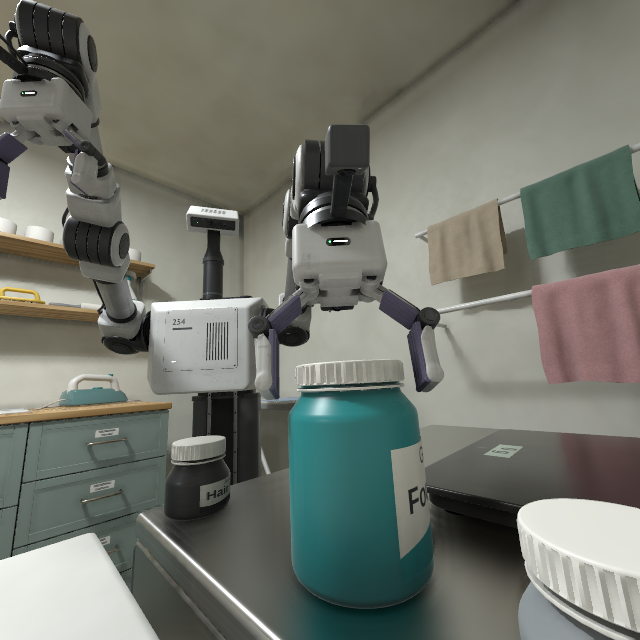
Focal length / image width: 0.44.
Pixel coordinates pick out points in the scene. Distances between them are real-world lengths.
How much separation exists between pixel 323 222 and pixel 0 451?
1.36 m

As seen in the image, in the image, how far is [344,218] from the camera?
0.24m

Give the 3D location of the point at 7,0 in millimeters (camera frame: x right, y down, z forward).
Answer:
(-1104, -1128, 1064)

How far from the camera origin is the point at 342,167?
6.84 inches

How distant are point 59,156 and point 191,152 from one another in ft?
2.30

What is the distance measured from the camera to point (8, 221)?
138.9 centimetres

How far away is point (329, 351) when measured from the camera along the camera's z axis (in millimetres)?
1644

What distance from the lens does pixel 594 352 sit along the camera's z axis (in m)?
0.65

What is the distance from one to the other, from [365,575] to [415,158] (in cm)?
157.2

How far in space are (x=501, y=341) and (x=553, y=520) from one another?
3.650 ft

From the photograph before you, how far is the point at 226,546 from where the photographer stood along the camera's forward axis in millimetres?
210

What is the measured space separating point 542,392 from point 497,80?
1.18 meters

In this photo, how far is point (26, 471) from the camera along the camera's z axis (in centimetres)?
100.0

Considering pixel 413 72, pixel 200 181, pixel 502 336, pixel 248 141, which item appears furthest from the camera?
pixel 200 181

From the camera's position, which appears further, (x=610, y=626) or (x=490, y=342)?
(x=490, y=342)

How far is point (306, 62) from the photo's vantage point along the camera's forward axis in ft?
4.34

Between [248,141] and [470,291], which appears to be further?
[248,141]

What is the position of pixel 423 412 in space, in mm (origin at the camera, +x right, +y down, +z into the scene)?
(424, 379, 1234)

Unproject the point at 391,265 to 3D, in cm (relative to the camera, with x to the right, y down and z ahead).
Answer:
(33.7, -25.7, 141.9)

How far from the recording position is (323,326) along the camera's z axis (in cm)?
169.7

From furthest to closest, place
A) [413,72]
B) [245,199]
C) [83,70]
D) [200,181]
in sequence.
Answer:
1. [245,199]
2. [200,181]
3. [413,72]
4. [83,70]

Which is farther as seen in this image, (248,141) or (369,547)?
(248,141)

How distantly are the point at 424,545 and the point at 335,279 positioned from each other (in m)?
0.17
